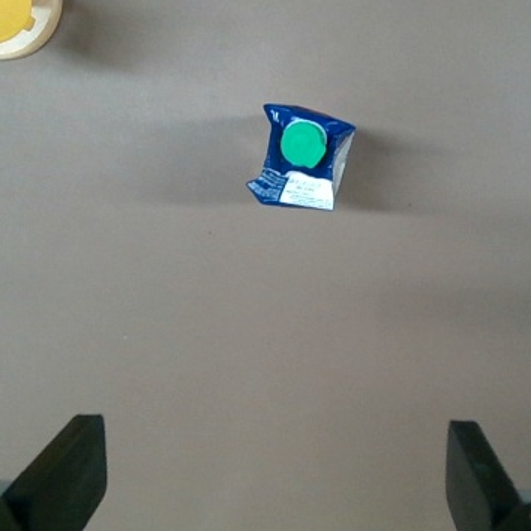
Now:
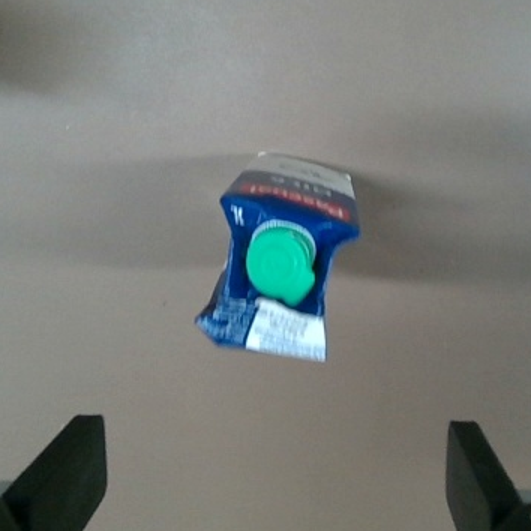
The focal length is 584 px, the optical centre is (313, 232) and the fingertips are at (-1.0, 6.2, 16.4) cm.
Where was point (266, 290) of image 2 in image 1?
[294, 162]
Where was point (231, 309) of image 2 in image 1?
[271, 177]
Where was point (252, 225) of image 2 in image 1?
[285, 122]
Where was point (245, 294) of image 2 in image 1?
[280, 169]
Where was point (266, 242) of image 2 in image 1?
[293, 131]
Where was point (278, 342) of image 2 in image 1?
[301, 198]
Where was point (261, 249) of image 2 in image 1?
[290, 136]
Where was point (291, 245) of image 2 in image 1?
[310, 130]
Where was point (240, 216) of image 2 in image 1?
[277, 117]
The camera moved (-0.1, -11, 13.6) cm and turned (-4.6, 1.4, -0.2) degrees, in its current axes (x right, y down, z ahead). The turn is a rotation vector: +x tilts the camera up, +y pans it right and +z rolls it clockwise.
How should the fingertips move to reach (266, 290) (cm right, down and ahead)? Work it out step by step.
Same point in image 1: (294, 162)
Lens distortion: small
With the camera's turn undone = (294, 162) rotated by (4.6, -1.4, 0.2) degrees = (280, 114)
Parallax in y = 114 − 290 = -176 px
Pixels from centre = 114 − 232 = -118 px
Depth = (focal length × move down − pixels from centre × move ahead) ÷ parallax = (584 × (-11) − (-118) × 13.6) ÷ (-176) = (-6424 − (-1604.8)) ÷ (-176) = -4819.2 ÷ (-176) = 27.4 cm
Right of the camera = (x − centre x) × depth ÷ focal length = (266 − 313) × 27.4 ÷ 584 = -2.2 cm
Down from the camera = (y − centre y) × depth ÷ focal length = (290 − 232) × 27.4 ÷ 584 = 2.7 cm
Offset = (right, down, depth) − fingertips = (-2.2, 2.7, 27.4) − (-1.0, 6.2, 16.4) = (-1.2, -3.5, 11.0) cm
Between the fingers? no
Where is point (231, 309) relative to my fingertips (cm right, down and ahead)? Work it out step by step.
Same point in image 1: (271, 177)
Lens distortion: small
With the camera's turn undone = (271, 177) rotated by (4.6, -1.4, 0.2) degrees = (256, 129)
Parallax in y = 129 − 309 = -180 px
Pixels from centre = 129 − 232 = -103 px
Depth = (focal length × move down − pixels from centre × move ahead) ÷ parallax = (584 × (-11) − (-103) × 13.6) ÷ (-180) = (-6424 − (-1400.8)) ÷ (-180) = -5023.2 ÷ (-180) = 27.9 cm
Right of the camera = (x − centre x) × depth ÷ focal length = (231 − 313) × 27.9 ÷ 584 = -3.9 cm
Down from the camera = (y − centre y) × depth ÷ focal length = (309 − 232) × 27.9 ÷ 584 = 3.7 cm
Offset = (right, down, depth) − fingertips = (-3.9, 3.7, 27.9) − (-1.0, 6.2, 16.4) = (-2.9, -2.5, 11.5) cm
Between the fingers? no
